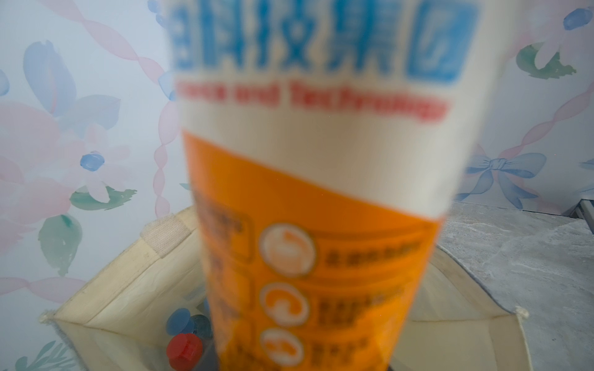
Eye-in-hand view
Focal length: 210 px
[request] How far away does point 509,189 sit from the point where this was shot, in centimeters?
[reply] 50.8 cm
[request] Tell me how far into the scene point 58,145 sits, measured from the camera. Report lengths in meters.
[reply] 0.309 m
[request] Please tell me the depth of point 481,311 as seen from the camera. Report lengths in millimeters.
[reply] 175 mm
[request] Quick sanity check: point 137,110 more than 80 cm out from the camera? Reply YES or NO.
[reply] NO
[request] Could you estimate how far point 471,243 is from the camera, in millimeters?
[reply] 424 mm
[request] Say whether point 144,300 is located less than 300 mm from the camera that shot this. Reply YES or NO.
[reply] YES
